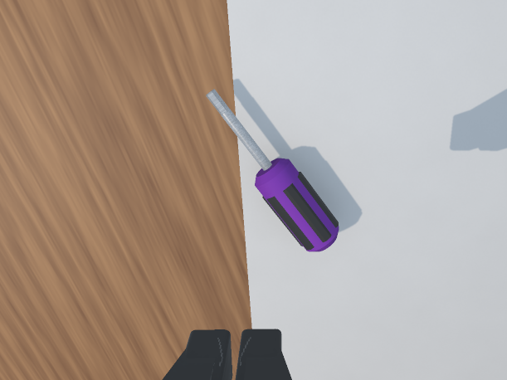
[request] Nearest to the fingers out of the spot at (402, 300) and the screwdriver located at (286, 191)?
[reply] The screwdriver located at (286, 191) sits closer.
[request] Would the tool's pointing direction hit within 50 mm of the spot at (68, 19)? (Y/N)
[reply] N
[request] am I lined up on the spot at (75, 332) to within 50 mm
(Y/N)
[reply] N
[request] Quick check: fingertips to the spot at (75, 332), along the approach axis, how far?
[reply] 116 mm from the fingertips.
[request] Suppose you drive the end effector forward by 50 mm. Would you still come up short of the spot at (68, 19)? (Y/N)
[reply] Y
